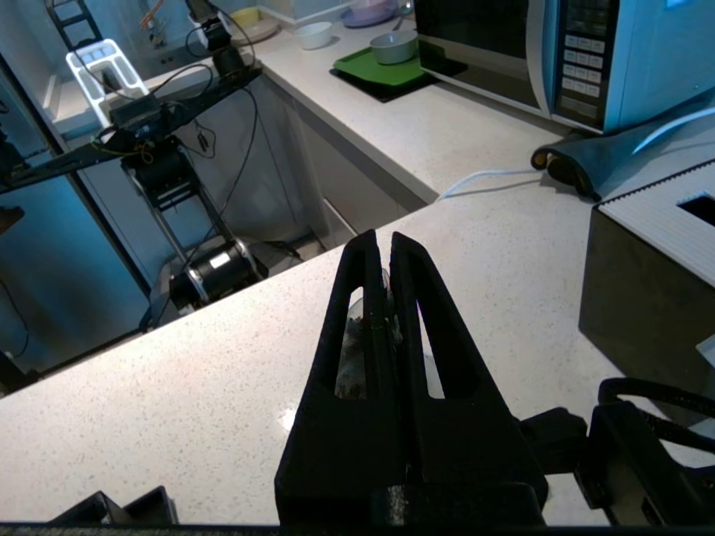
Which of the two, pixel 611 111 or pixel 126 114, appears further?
pixel 126 114

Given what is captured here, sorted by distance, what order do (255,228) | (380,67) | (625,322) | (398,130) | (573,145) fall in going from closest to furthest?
(625,322), (573,145), (398,130), (380,67), (255,228)

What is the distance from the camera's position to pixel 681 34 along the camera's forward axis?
640mm

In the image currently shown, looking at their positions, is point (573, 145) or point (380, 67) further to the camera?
point (380, 67)

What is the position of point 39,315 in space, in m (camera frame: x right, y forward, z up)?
(-1.124, 1.679, -0.168)

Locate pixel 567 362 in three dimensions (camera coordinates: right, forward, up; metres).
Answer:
(0.203, 0.473, -0.091)

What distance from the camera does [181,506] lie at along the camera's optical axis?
0.443 meters

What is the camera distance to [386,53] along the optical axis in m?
1.084

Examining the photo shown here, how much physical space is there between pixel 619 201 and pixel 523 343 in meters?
0.171

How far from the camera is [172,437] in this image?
1.645 ft

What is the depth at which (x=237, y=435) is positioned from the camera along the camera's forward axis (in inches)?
19.23

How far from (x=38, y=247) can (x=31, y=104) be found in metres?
0.450

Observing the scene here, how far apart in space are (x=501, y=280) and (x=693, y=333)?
0.232 m

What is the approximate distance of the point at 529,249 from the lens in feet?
1.959

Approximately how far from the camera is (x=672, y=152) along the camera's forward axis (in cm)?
67.4

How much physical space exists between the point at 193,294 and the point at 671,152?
138.7cm

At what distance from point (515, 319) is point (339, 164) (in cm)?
82.3

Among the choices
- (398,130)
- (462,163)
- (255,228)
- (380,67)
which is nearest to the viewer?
(462,163)

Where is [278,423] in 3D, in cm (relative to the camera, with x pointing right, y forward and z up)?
(-7.9, 48.9, -15.8)

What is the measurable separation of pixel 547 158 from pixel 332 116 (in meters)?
0.506

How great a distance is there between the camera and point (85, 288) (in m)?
1.723

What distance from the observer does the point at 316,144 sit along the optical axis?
1.358 m

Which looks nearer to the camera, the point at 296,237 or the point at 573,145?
the point at 573,145
